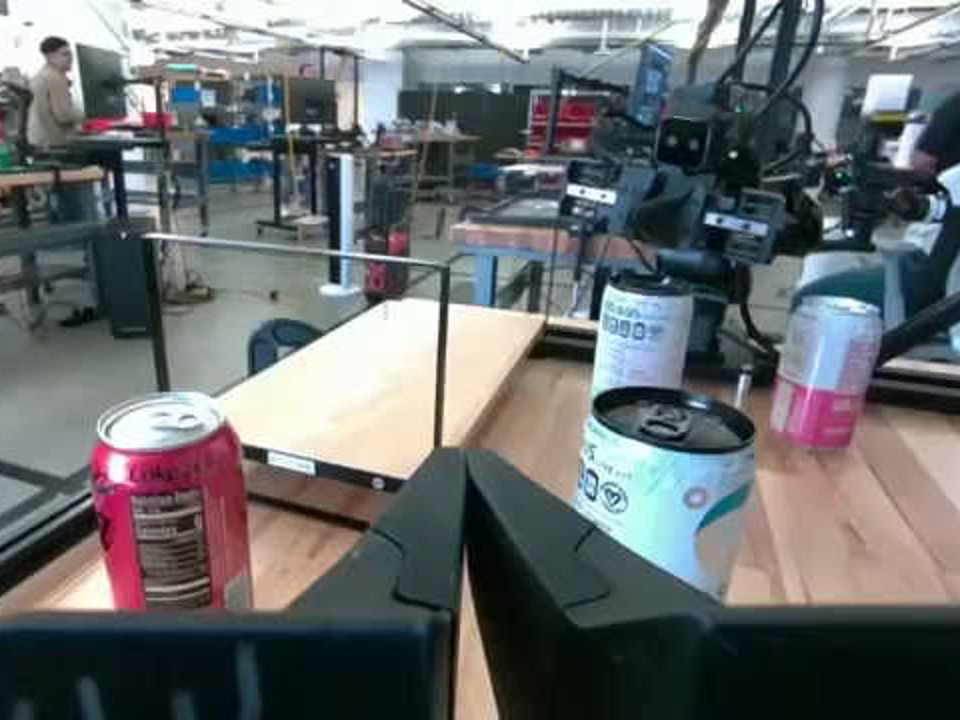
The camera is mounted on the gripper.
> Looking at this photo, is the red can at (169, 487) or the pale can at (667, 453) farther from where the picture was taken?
The more distant is the red can.
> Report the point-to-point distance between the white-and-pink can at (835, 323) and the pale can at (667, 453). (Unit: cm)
My estimate is 41.2 cm.
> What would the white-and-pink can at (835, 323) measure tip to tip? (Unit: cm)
12.7 cm or so.
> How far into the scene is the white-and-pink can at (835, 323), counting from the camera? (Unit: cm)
I'd estimate 51.7 cm.
